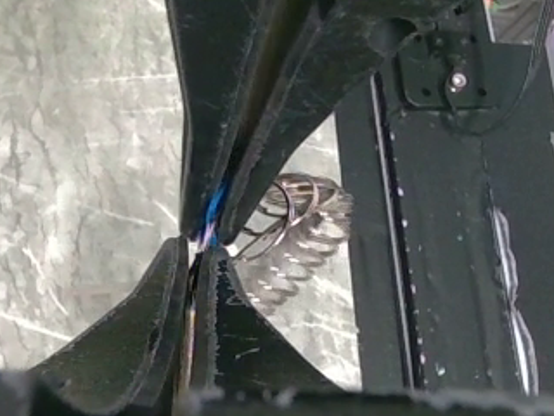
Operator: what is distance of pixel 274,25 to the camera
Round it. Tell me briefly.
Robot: Close to 0.11 m.
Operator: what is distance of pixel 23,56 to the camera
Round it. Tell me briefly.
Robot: Close to 0.41 m.
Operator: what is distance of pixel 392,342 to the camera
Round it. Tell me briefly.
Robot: Close to 0.42 m.
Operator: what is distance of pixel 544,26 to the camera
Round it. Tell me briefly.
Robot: Close to 0.49 m.
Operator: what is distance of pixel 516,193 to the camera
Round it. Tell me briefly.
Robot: Close to 0.46 m.
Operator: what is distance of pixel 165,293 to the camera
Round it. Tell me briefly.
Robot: Close to 0.11 m.
